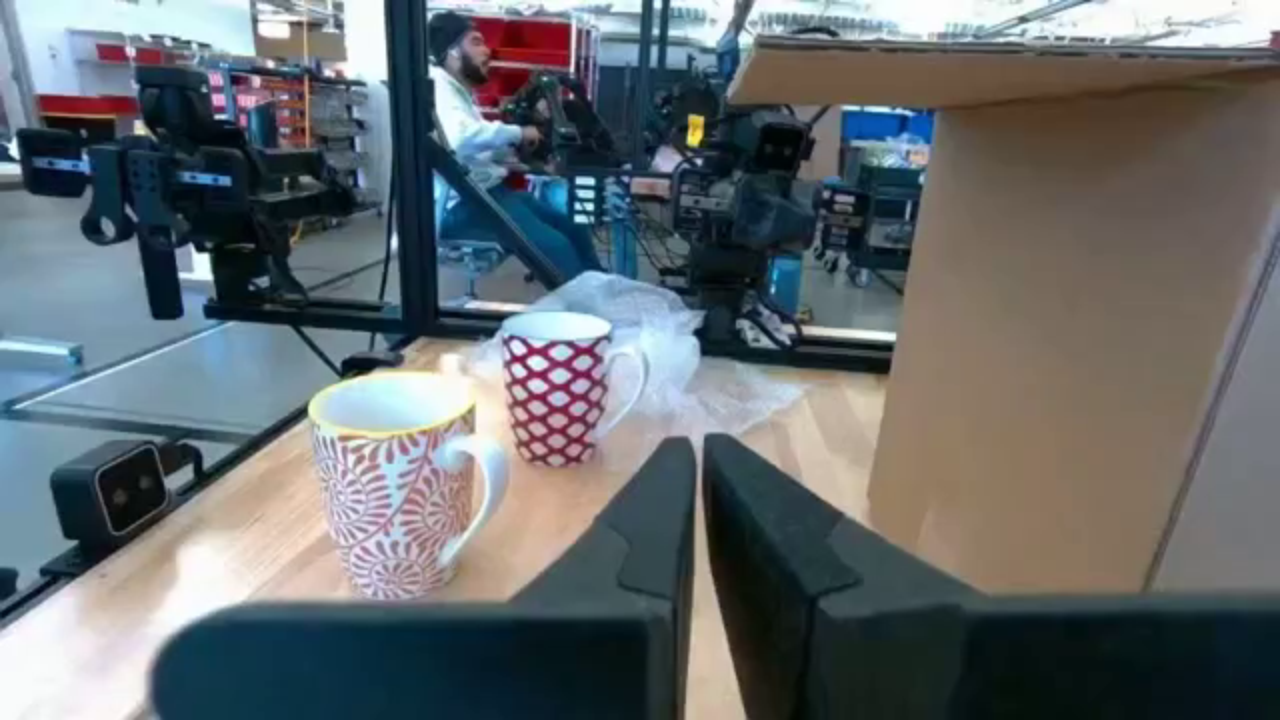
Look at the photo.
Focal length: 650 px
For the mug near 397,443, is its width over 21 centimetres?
no
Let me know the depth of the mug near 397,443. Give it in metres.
Maybe 0.315 metres.
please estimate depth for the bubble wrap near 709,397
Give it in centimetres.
Around 63.4 centimetres.
